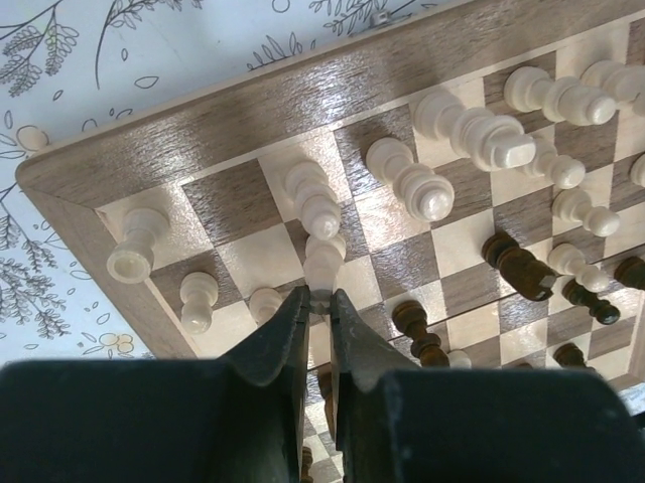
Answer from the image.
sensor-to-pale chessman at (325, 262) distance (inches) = 6
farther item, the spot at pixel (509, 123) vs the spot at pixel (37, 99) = spot at pixel (37, 99)
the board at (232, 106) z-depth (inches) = 5
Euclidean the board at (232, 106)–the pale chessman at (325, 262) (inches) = 3
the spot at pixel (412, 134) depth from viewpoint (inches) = 6
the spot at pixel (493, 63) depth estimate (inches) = 6
